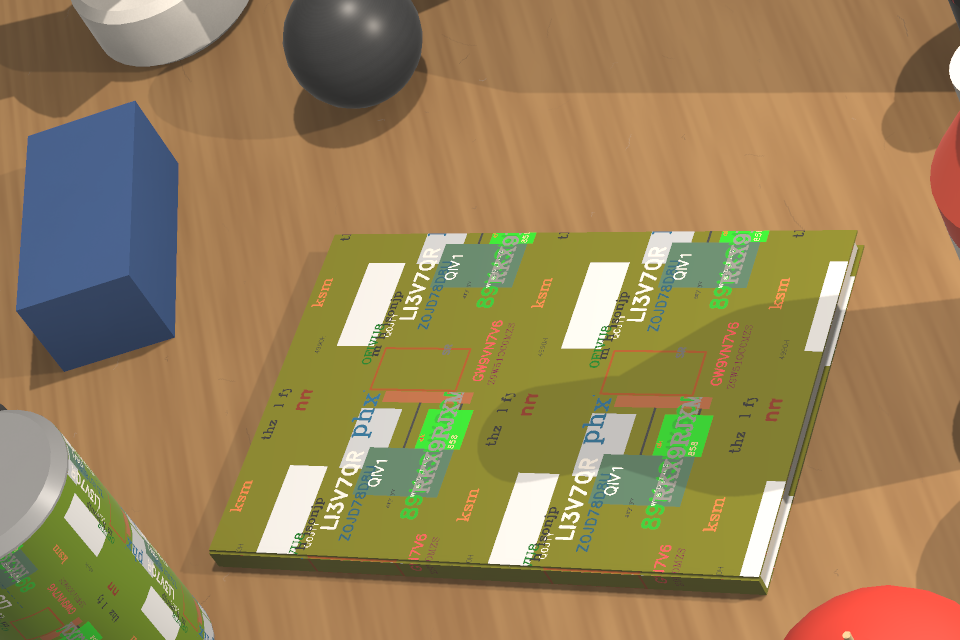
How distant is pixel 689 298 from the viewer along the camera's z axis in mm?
1098

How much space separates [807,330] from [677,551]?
0.319ft

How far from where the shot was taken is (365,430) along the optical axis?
1.12 m

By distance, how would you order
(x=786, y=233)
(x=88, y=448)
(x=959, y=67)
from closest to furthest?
(x=959, y=67)
(x=786, y=233)
(x=88, y=448)

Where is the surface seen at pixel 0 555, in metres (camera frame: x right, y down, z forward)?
(-0.157, 0.077, 0.993)

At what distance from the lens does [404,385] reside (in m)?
1.12

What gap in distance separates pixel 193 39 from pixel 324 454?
0.26m

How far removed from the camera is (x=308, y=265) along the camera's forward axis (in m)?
1.20

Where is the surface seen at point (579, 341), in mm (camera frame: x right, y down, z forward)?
(36, 8, 1105)

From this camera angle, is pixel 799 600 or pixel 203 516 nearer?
pixel 799 600

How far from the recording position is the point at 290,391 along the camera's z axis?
45.08 inches

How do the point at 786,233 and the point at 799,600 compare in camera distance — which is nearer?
the point at 799,600

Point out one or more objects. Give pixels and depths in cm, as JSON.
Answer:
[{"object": "ball", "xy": [352, 48], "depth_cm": 120.1}, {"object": "book", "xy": [546, 408], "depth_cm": 109.1}]

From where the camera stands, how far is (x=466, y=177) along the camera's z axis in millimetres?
1195

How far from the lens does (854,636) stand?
2.955 feet

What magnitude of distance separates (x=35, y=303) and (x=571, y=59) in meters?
0.23

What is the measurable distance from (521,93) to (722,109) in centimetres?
9.1

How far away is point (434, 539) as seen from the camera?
107.3 cm
